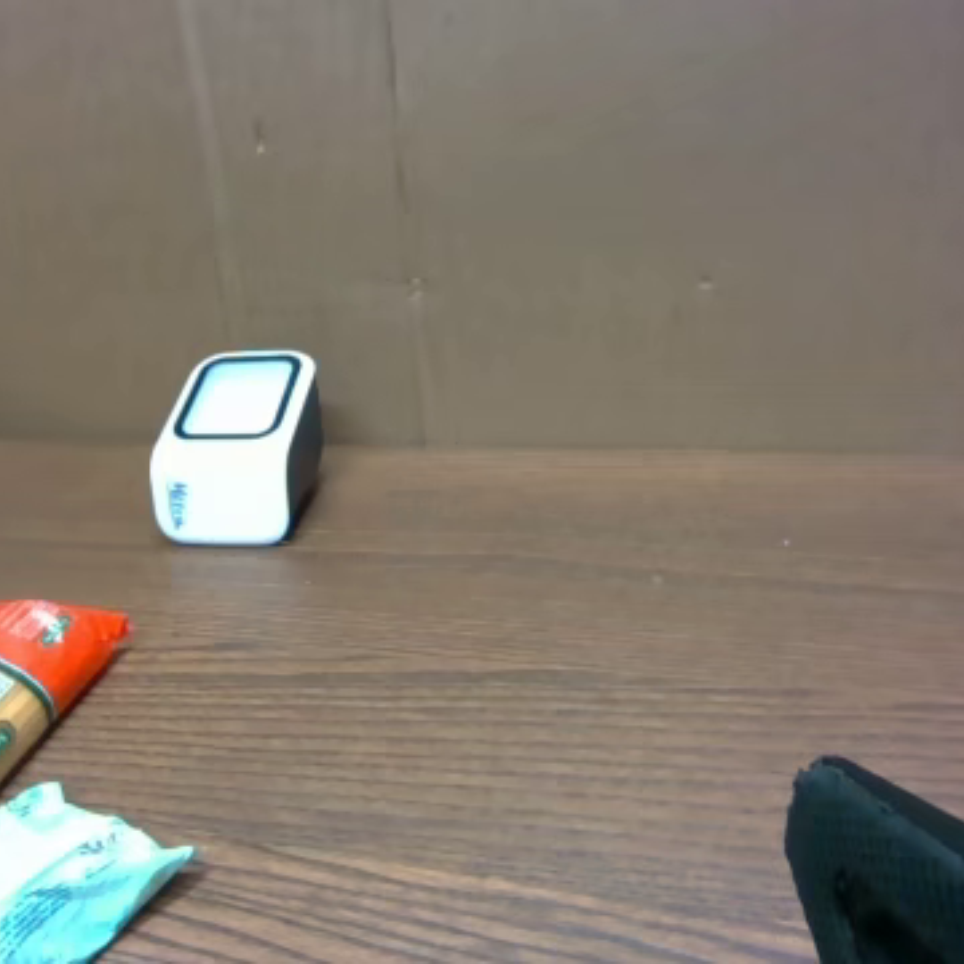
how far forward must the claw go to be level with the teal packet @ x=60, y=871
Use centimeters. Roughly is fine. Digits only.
14
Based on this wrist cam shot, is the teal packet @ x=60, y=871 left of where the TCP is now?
Yes
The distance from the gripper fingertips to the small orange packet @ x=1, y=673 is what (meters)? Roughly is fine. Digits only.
0.34
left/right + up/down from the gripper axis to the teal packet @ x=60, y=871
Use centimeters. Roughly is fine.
left 11, then down 17
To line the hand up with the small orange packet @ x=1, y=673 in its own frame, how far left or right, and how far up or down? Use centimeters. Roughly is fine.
left 17, then down 17
